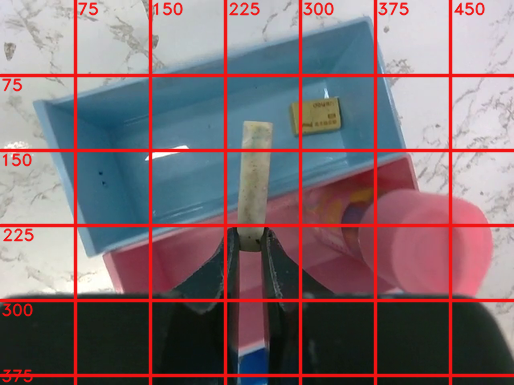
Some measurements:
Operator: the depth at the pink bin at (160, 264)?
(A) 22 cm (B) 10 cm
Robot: A
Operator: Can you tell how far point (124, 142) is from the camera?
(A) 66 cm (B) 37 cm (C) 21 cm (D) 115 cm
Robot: C
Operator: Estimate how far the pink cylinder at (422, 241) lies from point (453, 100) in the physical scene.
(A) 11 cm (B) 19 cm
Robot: B
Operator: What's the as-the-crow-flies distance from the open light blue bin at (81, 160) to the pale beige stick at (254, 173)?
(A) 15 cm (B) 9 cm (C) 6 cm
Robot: B
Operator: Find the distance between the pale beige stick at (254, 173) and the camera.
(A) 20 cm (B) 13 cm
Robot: B
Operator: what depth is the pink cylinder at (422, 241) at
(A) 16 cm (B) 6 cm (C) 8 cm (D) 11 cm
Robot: D
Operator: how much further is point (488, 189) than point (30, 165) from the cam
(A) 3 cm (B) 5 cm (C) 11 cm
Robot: B
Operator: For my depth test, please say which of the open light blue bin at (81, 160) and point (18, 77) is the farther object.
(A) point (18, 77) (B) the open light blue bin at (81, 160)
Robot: A
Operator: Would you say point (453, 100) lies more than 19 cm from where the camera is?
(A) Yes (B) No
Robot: A
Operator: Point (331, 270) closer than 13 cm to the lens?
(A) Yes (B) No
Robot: B
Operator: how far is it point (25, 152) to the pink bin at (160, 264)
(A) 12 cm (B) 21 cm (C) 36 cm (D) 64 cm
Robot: A
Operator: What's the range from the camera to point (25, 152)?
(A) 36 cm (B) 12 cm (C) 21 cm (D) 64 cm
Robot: C
